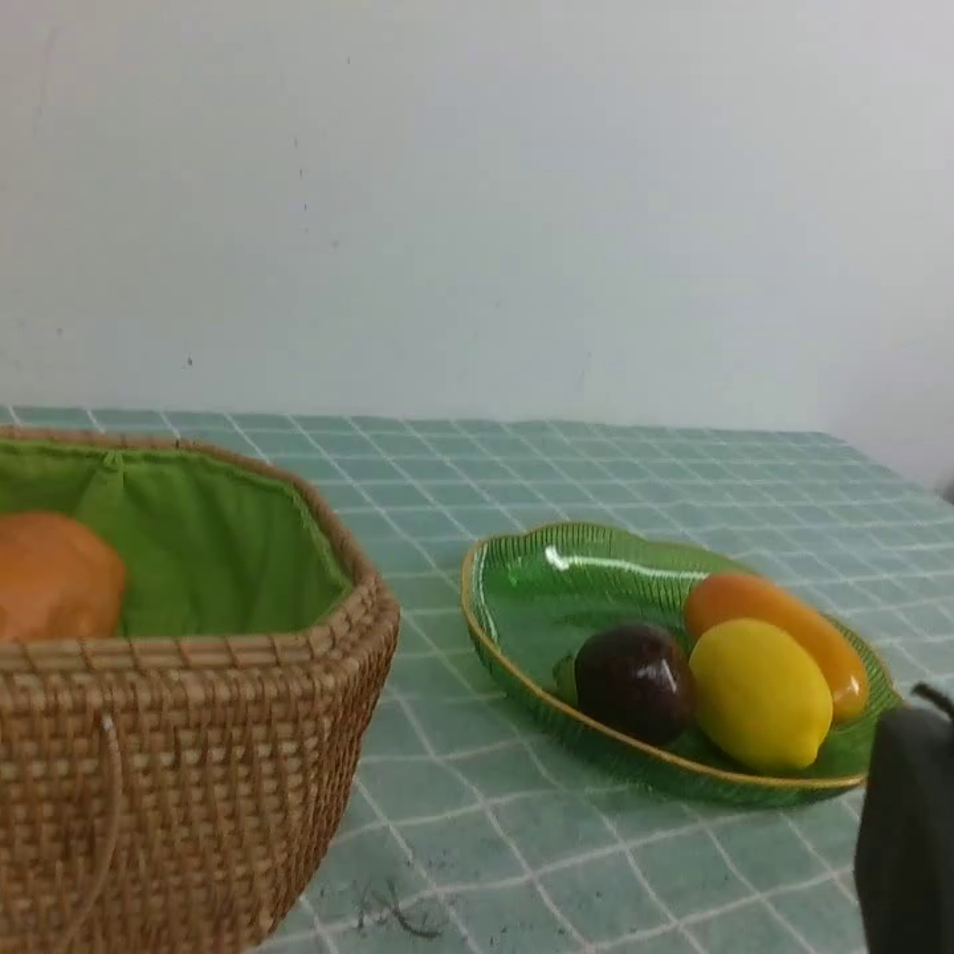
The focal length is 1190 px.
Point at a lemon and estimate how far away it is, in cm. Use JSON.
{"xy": [763, 697], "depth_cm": 56.8}
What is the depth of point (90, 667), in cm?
33.6
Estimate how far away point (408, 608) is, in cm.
64.6
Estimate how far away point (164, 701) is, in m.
0.341
